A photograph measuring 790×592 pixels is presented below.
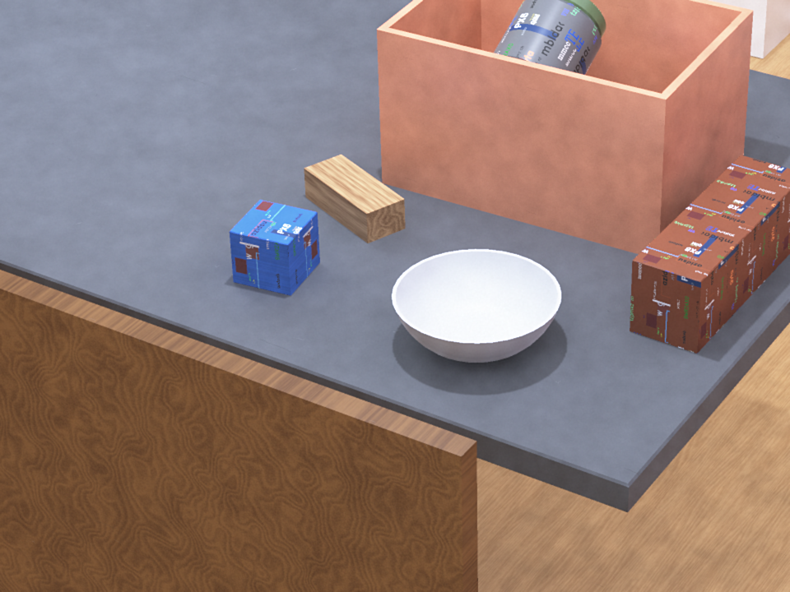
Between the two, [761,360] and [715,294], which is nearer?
[715,294]

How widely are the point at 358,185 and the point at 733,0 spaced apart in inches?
69.59

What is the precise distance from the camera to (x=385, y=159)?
7.214 ft

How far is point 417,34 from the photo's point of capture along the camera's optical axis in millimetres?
2180

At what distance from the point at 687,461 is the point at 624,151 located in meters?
0.920

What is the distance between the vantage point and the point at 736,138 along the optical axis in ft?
7.190

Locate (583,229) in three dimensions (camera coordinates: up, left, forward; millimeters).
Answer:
(63, -179, 2114)

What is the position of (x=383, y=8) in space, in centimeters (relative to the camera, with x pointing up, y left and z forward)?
(32.7, 1.4, 253.9)

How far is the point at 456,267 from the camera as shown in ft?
6.627

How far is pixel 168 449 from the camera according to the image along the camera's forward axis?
166.3 centimetres

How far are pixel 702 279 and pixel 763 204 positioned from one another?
139 millimetres

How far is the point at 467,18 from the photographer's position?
89.22 inches

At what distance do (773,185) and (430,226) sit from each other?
0.330 metres

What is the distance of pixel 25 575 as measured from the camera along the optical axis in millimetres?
1851

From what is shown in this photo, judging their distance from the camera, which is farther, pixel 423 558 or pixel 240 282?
pixel 240 282

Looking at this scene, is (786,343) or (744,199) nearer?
(744,199)

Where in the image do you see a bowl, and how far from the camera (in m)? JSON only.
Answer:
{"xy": [476, 303], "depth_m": 2.018}

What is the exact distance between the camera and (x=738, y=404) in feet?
9.775
